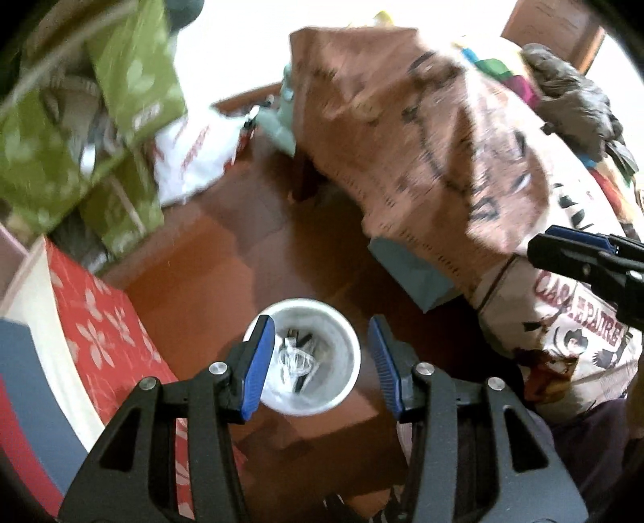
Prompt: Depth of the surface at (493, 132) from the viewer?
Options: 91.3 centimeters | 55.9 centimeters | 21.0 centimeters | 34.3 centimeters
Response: 21.0 centimeters

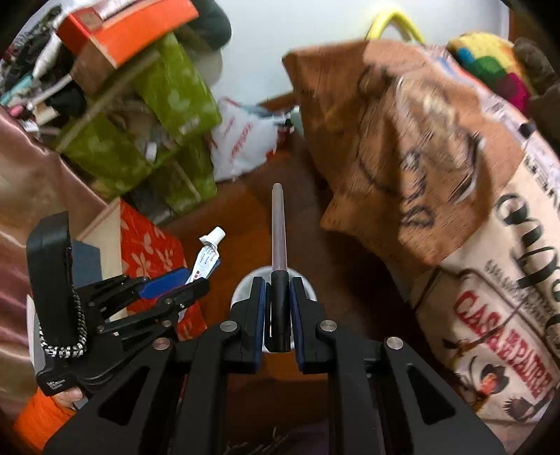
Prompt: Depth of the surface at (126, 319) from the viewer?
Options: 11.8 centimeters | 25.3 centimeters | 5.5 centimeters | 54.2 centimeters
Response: 11.8 centimeters

